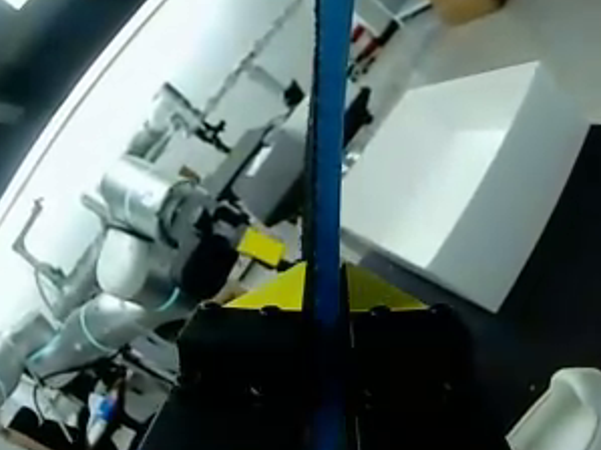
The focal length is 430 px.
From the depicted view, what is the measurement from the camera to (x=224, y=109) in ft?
14.153

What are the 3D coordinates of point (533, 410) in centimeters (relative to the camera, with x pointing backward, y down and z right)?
(-30.2, 17.3, 18.8)

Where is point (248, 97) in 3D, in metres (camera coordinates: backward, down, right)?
(-4.288, -1.318, -0.558)

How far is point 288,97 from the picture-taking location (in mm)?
3179

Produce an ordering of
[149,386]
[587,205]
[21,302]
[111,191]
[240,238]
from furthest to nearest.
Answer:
[21,302] > [149,386] > [111,191] > [587,205] > [240,238]

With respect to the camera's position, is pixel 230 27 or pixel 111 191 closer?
pixel 111 191

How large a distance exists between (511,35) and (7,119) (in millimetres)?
5057

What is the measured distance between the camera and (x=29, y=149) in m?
4.297

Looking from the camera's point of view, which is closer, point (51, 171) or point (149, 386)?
point (149, 386)

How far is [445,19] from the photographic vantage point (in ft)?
10.923

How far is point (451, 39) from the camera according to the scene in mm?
3231

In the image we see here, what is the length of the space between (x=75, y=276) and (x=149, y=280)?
1.466m

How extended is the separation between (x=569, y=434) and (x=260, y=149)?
2.600 metres

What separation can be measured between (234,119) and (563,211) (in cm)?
414.5

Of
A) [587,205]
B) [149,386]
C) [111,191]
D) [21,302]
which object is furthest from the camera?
[21,302]

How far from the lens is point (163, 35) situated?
4350 millimetres

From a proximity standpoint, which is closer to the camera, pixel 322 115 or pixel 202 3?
pixel 322 115

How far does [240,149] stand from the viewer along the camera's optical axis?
3.343 meters

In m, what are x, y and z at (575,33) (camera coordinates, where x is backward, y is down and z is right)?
(-1.789, -0.959, 1.512)

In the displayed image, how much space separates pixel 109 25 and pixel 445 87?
4739mm

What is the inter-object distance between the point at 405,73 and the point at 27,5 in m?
3.914

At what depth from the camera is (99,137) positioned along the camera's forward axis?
4463mm

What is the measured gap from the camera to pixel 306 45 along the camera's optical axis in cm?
446.2
